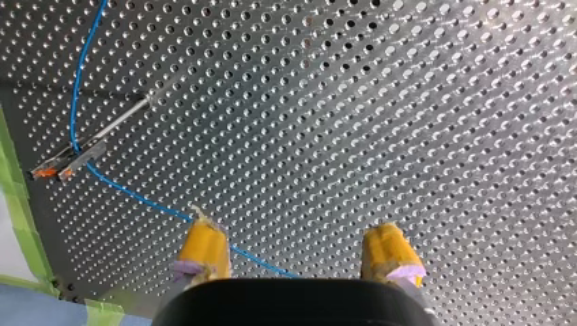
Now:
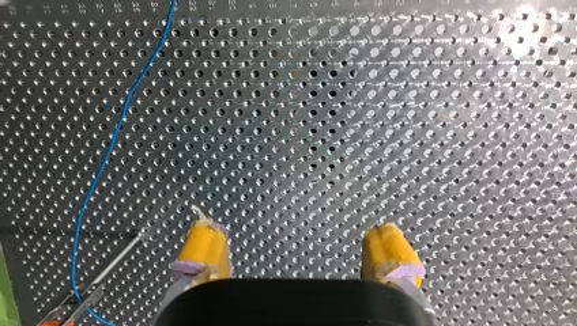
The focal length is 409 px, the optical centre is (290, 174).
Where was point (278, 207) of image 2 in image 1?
[304, 74]
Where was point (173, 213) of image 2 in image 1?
[184, 75]
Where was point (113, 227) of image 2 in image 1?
[119, 86]
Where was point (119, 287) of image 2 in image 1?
[126, 155]
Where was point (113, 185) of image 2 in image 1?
[118, 35]
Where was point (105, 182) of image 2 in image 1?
[108, 31]
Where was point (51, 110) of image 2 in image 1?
out of view
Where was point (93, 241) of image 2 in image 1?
[97, 101]
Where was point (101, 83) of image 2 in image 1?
out of view
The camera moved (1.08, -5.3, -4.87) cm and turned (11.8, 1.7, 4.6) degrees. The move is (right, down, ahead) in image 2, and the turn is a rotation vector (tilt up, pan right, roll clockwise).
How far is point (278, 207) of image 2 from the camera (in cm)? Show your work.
Same point in image 1: (304, 74)
Lens distortion: small
With the camera's turn undone = (304, 74) rotated by (-11.8, -1.7, -4.6) degrees = (287, 160)
Shift in y = 160 - 207 = -47 px
Pixels from centre = 160 - 174 = -14 px
Depth = (focal length * move down - pixels from centre * move ahead) / shift = (409 * (-5.3) - (-14) * (-4.87)) / (-47) = (-2167.7 - 68.18) / (-47) = -2235.88 / (-47) = 47.6 cm
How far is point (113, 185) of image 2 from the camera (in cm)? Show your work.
Same point in image 1: (118, 35)
Lens distortion: small
With the camera's turn undone = (118, 35) rotated by (-11.8, -1.7, -4.6) degrees = (104, 137)
Shift in y = 137 - 185 = -48 px
Pixels from centre = 137 - 174 = -37 px
Depth = (focal length * move down - pixels from centre * move ahead) / shift = (409 * (-5.3) - (-37) * (-4.87)) / (-48) = (-2167.7 - 180.19) / (-48) = -2347.89 / (-48) = 48.9 cm
